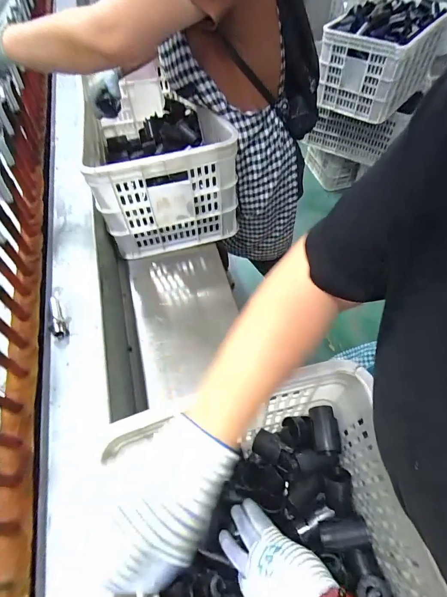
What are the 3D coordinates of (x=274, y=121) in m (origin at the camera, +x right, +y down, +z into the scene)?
(0.119, -0.416, 0.784)

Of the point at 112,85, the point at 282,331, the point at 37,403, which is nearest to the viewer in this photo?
the point at 282,331

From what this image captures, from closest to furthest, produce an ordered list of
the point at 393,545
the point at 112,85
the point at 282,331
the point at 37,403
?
the point at 282,331
the point at 393,545
the point at 37,403
the point at 112,85

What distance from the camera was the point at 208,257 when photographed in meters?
0.93

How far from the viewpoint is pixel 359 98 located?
1304mm

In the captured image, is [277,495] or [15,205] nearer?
[277,495]

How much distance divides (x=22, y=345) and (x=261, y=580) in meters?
0.47

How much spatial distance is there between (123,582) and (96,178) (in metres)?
0.64

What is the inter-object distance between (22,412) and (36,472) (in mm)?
85

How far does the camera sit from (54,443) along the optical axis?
0.49m

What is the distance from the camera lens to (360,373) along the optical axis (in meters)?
0.41

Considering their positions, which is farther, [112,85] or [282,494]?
[112,85]

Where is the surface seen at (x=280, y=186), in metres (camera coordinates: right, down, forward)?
(0.155, -0.302, 0.902)

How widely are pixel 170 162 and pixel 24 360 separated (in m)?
0.46

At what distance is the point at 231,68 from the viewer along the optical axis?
2.662 feet

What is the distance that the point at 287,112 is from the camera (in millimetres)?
801

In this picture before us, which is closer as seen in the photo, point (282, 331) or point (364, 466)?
point (282, 331)

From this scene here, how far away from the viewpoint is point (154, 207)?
770 millimetres

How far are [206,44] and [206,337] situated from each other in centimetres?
60.8

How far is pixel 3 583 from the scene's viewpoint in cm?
37.2

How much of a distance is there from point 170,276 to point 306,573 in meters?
0.74

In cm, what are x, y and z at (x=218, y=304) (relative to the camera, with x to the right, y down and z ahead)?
(-1.2, 1.4, 82.6)

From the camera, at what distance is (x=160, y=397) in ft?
2.22
